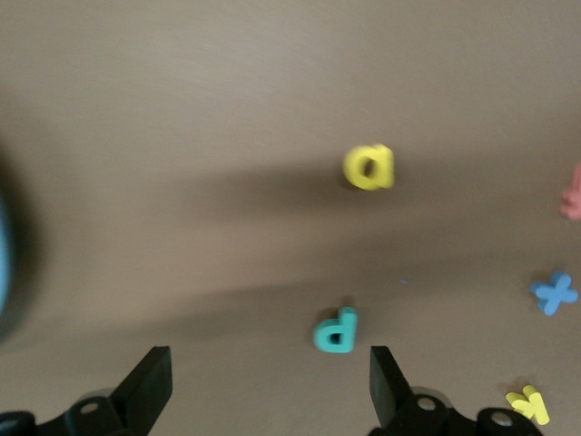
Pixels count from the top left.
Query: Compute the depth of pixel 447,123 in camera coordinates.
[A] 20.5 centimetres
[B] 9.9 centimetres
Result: A
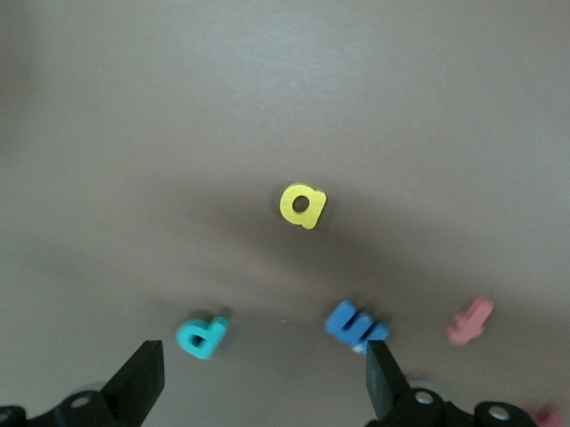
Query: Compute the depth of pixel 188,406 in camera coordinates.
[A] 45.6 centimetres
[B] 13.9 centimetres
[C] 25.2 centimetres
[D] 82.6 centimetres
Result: C
